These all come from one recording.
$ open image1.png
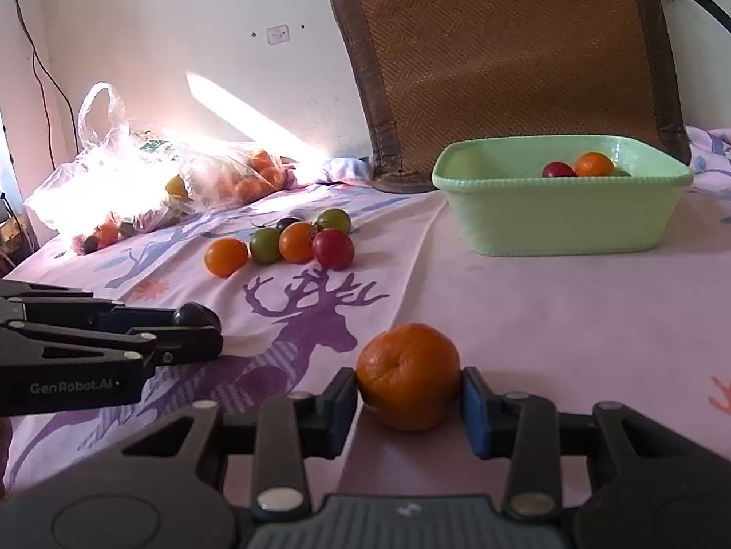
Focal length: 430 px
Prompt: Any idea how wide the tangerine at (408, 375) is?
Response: Around 0.033 m

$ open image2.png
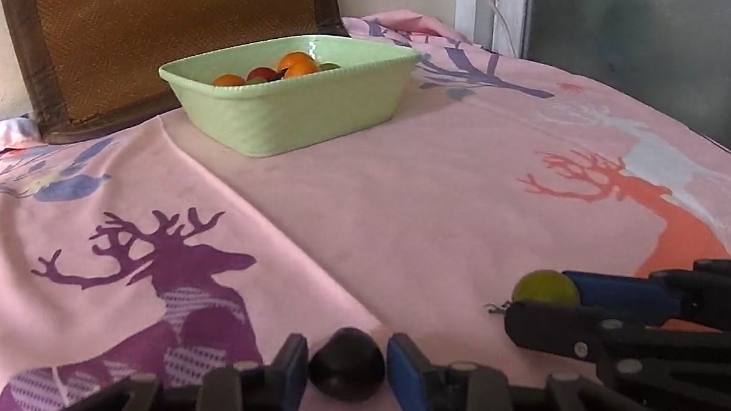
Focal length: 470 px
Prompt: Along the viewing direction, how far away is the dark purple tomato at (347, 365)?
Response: Around 0.142 m

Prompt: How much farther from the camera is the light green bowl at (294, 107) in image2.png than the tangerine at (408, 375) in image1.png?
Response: 0.161 m

